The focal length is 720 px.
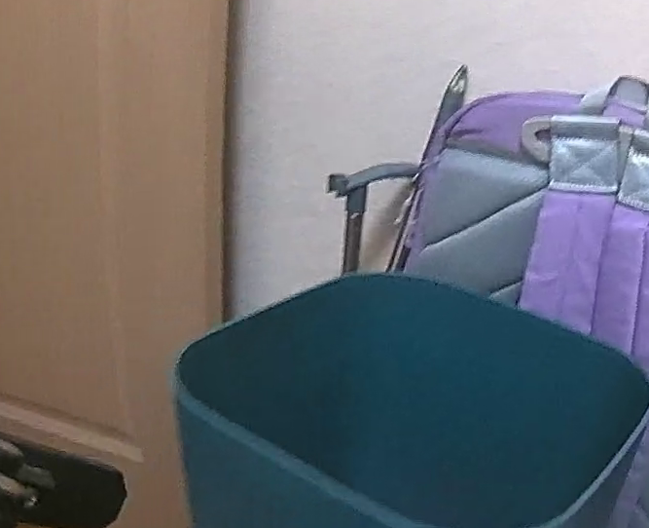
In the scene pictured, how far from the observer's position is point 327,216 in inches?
34.16

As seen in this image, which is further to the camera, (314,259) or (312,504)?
(314,259)

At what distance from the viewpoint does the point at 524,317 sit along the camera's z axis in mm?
459

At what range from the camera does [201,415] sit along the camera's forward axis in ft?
1.07

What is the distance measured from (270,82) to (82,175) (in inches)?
10.43

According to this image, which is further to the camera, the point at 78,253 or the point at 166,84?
the point at 78,253

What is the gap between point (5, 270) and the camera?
100.1 centimetres

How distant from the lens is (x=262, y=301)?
963 mm

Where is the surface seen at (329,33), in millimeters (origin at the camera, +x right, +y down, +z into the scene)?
(3, -263, 796)

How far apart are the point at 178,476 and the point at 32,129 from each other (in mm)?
535

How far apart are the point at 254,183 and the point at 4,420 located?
0.61 meters

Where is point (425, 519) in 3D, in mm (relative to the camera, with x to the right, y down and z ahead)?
(78, 195, 528)

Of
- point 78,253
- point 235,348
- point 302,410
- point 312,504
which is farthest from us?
point 78,253

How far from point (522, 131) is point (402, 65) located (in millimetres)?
273

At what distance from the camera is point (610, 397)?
41.4cm

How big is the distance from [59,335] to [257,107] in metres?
0.44

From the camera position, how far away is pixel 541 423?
45.8 cm

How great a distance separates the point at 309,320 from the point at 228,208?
0.51m

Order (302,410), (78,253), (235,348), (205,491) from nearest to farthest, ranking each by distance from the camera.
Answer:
1. (205,491)
2. (235,348)
3. (302,410)
4. (78,253)

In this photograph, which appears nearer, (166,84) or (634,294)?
(634,294)

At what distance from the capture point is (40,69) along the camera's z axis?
2.826 feet

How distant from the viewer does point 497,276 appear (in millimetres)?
547

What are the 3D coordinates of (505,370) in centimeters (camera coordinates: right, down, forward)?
(12.2, 7.0, 47.2)
